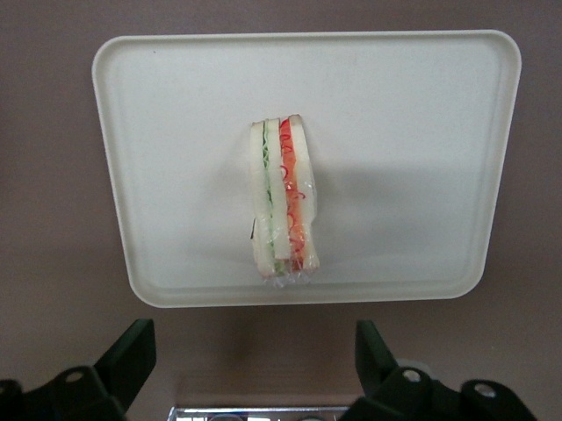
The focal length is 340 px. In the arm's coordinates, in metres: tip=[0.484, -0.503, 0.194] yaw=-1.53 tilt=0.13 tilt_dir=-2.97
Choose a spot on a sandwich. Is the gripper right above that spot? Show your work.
Sandwich: at (283, 203)
Where the gripper would land: (265, 232)
Gap right in the picture ≈ 0.016 m
Gap up in the picture ≈ 0.023 m
Picture right, in the arm's axes = (cos(yaw), sin(yaw)) = (cos(-1.53), sin(-1.53)) = (0.041, -0.999)
Picture up, in the arm's axes = (-sin(yaw), cos(yaw)) = (0.999, 0.041)
Move = gap right × picture right + gap up × picture up = 0.016 × (0.041, -0.999) + 0.023 × (0.999, 0.041) = (0.024, -0.015) m
Target = tip + move = (0.484, -0.503) + (0.024, -0.015) = (0.508, -0.518) m
Distance to move = √(0.024² + (-0.015)²) = 0.028 m
Lined up (within 0.02 m)? 0.028 ≥ 0.02, so no
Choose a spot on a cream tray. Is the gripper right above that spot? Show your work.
Cream tray: at (395, 132)
Where the gripper would land: (265, 232)
Gap right in the picture ≈ 0.124 m
Gap up in the picture ≈ 0.077 m
Picture right, in the arm's axes = (cos(yaw), sin(yaw)) = (cos(-1.53), sin(-1.53)) = (0.041, -0.999)
Picture up, in the arm's axes = (-sin(yaw), cos(yaw)) = (0.999, 0.041)
Move = gap right × picture right + gap up × picture up = 0.124 × (0.041, -0.999) + 0.077 × (0.999, 0.041) = (0.082, -0.121) m
Target = tip + move = (0.484, -0.503) + (0.082, -0.121) = (0.566, -0.624) m
Distance to move = √(0.082² + (-0.121)²) = 0.146 m
Lined up (within 0.02 m)? 0.146 ≥ 0.02, so no
